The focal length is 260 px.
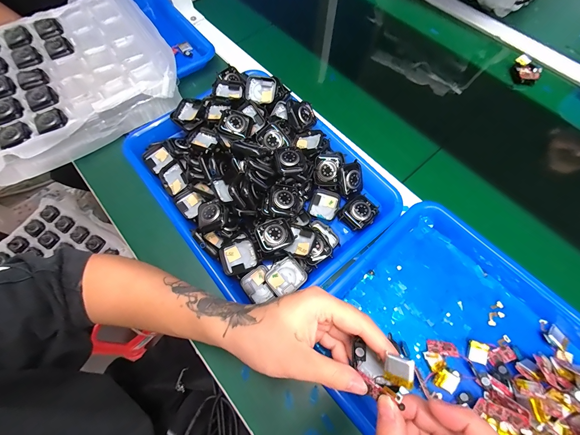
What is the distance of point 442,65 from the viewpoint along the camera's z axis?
0.620 meters

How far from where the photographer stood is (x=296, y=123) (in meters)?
0.356

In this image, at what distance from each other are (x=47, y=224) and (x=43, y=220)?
14mm

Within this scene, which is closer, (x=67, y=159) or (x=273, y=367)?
(x=273, y=367)

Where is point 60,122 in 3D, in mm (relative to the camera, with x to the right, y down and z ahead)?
(-317, -131, 365)

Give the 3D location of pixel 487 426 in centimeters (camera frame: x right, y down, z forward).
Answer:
(11.6, 12.3, 15.5)

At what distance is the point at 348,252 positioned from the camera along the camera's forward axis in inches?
12.33

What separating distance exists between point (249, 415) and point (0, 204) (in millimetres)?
1442

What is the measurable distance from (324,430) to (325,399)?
2.8cm

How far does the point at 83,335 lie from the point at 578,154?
129.6cm

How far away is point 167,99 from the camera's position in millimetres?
402

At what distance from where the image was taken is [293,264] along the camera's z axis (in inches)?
12.44

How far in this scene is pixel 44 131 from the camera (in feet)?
1.176

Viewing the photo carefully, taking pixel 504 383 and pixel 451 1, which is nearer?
pixel 504 383

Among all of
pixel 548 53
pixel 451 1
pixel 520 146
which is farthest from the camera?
pixel 520 146

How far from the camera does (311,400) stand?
0.934 feet

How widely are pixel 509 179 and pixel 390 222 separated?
1.880 metres

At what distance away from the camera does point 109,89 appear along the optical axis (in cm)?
39.8

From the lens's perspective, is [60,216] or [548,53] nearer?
[548,53]

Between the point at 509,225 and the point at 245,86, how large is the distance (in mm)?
945

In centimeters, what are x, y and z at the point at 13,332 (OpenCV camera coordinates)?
(-23.6, 9.8, 22.5)

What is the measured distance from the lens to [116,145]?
0.407 meters

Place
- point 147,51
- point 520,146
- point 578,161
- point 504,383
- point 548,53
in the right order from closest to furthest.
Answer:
1. point 504,383
2. point 147,51
3. point 548,53
4. point 578,161
5. point 520,146
